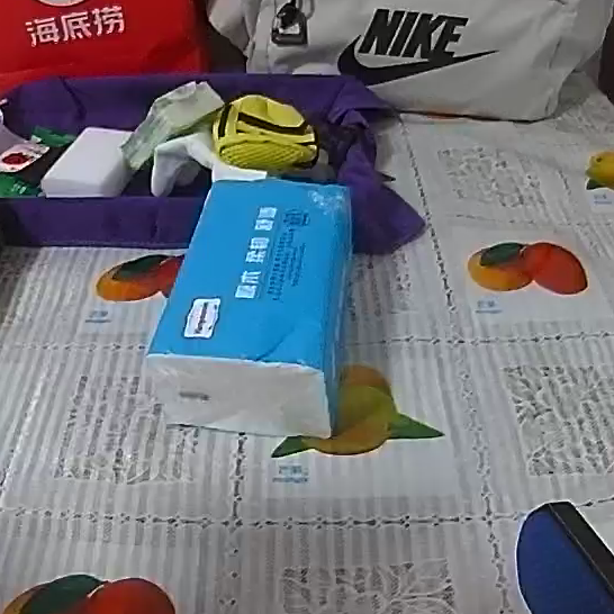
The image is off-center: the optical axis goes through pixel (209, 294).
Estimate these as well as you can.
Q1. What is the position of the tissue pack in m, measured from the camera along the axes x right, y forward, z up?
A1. (0.019, 0.345, 0.000)

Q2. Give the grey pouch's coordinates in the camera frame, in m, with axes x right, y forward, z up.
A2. (0.165, 0.538, 0.251)

